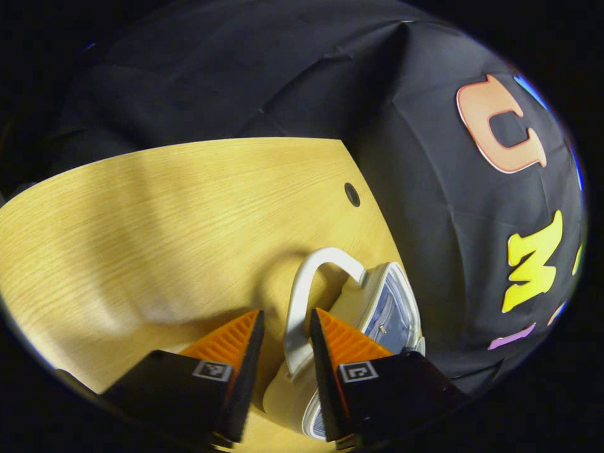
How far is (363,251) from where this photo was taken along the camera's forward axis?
1.061ft

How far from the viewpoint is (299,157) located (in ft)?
0.86

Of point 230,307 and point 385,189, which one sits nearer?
point 230,307

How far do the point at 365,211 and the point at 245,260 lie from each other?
302mm

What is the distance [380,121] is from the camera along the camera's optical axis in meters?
0.38

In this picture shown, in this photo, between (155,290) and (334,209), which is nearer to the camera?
(155,290)

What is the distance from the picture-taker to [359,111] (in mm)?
393

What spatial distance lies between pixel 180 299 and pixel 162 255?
0.109 ft

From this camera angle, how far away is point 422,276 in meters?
0.50

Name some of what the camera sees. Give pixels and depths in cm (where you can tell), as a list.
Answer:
- suitcase (379, 308)
- tabletop (143, 220): 9.7 cm

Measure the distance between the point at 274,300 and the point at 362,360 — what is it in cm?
9.9

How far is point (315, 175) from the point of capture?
0.28m

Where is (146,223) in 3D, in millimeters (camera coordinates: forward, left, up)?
(98, 97, 2)

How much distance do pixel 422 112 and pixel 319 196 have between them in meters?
0.36

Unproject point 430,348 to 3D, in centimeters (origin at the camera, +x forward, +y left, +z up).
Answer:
(56.9, -56.5, -59.5)

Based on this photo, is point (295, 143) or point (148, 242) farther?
point (295, 143)

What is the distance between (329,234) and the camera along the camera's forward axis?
0.25 metres

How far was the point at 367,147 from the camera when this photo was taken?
43.1 cm
